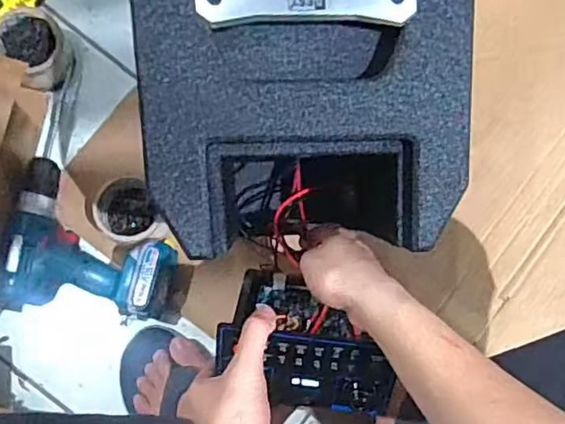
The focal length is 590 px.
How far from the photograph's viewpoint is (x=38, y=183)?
31.49 inches

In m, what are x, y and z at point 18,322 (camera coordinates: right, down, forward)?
(-0.344, 0.152, 0.785)

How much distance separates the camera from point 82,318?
79.4 centimetres

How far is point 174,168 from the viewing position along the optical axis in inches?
17.98

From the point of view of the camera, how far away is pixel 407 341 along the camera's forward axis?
1.315 ft

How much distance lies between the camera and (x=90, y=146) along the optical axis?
2.804 feet

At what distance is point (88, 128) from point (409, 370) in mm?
616

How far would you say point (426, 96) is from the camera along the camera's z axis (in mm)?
456

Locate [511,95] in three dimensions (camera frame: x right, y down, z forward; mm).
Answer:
(325, -155, 856)

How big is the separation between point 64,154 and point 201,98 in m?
0.44

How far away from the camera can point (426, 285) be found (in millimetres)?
794

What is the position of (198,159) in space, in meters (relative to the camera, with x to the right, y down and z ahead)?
(-0.061, -0.034, 0.460)

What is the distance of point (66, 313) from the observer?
0.80m

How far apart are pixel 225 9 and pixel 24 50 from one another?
476 millimetres

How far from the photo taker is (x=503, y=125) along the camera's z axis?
850 millimetres

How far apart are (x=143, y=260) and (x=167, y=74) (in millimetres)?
324
